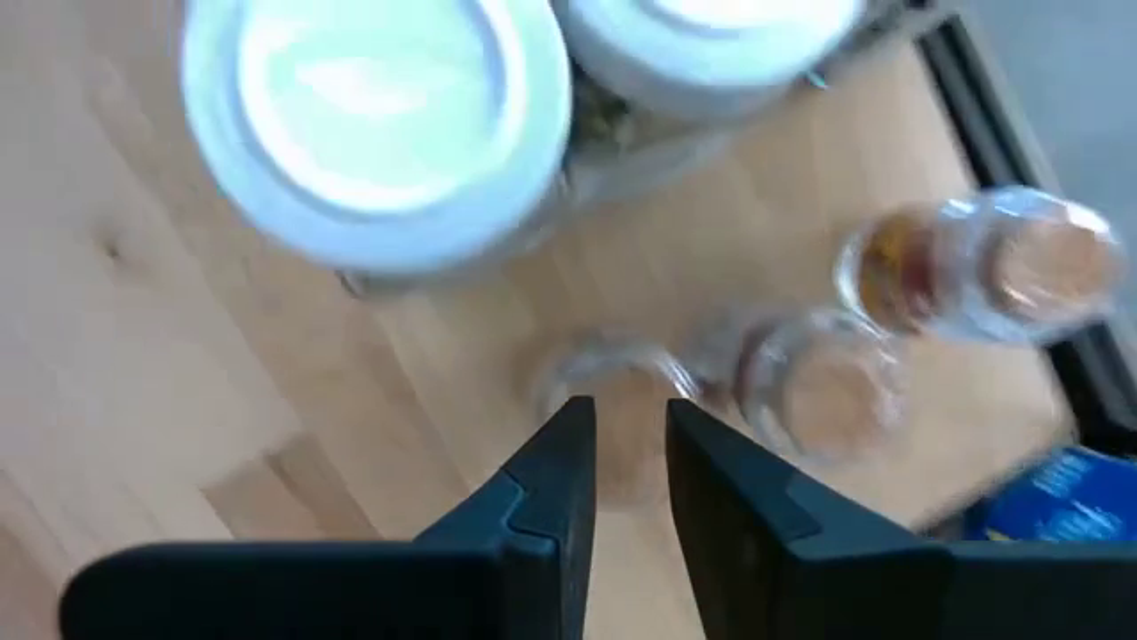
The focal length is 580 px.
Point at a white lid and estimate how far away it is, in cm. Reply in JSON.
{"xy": [377, 107], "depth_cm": 6.5}
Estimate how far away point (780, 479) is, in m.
0.07
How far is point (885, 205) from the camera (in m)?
0.19
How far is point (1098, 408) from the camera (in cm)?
21.0
